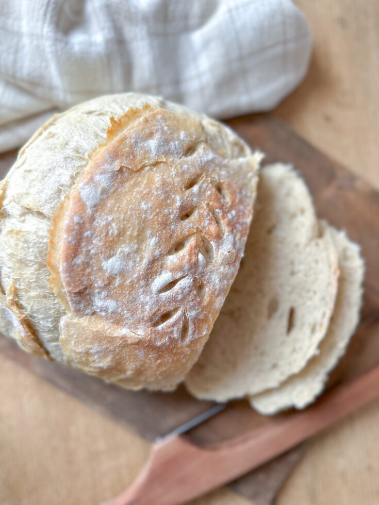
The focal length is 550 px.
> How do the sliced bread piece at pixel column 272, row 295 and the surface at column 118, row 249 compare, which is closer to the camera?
The surface at column 118, row 249.
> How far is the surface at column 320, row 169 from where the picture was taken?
Roughly 0.440 m.
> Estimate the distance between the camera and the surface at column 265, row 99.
Roughly 0.427 m.
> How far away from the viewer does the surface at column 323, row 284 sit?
Roughly 0.387 m.
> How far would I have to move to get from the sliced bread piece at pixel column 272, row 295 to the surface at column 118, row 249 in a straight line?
Roughly 0.137 m.
